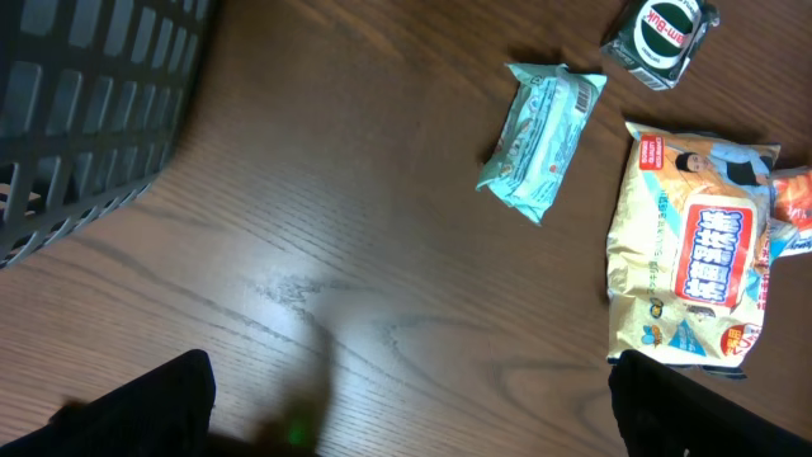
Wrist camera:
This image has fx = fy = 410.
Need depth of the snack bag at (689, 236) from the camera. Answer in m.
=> I'd say 0.328 m.
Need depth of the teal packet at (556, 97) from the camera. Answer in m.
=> I'd say 0.304 m.
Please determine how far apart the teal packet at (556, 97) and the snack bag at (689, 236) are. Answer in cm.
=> Straight line: 15.8 cm.
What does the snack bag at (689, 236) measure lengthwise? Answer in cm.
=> I make the snack bag at (689, 236) about 18.5 cm.
